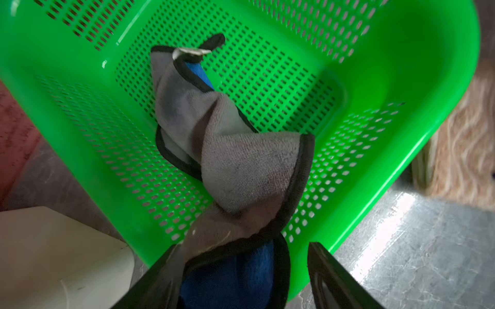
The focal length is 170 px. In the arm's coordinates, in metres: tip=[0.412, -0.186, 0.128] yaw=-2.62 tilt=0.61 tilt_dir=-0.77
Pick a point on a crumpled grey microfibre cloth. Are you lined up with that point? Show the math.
Crumpled grey microfibre cloth: pixel (241, 165)
Spot straight below the gripper: (250, 240)
Error right in the image ≈ -0.010 m
Error up in the image ≈ 0.046 m
Image right, in the arm's axes = (cos(yaw), sin(yaw)) = (cos(-2.62), sin(-2.62)) = (-0.867, -0.498)
Image up, in the arm's axes = (-sin(yaw), cos(yaw)) = (0.498, -0.867)
Move = error right * image right + error up * image up = -0.010 * (-0.867, -0.498) + 0.046 * (0.498, -0.867) = (0.032, -0.035) m
New position = tip + move = (0.412, -0.186) + (0.032, -0.035) = (0.444, -0.221) m
Distance to move = sqrt(0.032^2 + (-0.035)^2) = 0.047 m
Lined up (within 0.02 m)? 0.047 >= 0.02, so no
